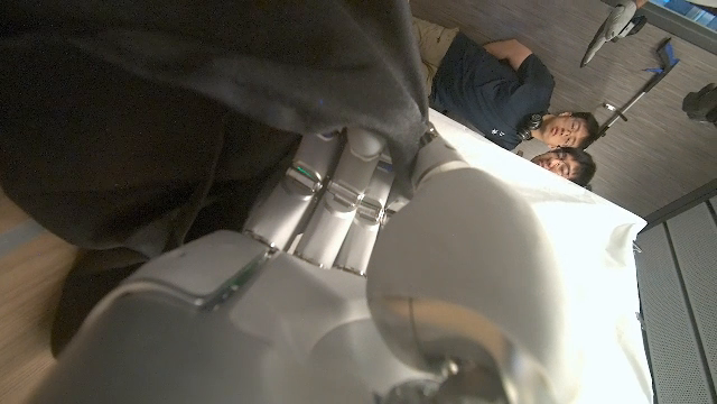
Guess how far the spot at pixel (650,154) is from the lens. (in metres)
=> Approx. 1.34 meters
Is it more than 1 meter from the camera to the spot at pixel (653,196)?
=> Yep
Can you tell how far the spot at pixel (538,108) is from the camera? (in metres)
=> Approx. 1.27 meters
